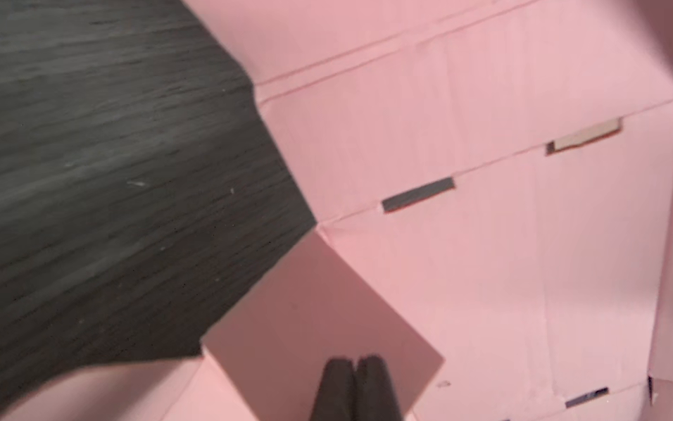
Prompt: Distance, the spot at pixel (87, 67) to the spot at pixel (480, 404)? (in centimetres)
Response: 18.2cm

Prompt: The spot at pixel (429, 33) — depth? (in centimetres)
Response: 9.0cm

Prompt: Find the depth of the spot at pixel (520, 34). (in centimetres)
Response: 9.3cm

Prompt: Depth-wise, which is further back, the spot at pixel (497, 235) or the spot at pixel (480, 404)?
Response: the spot at pixel (480, 404)

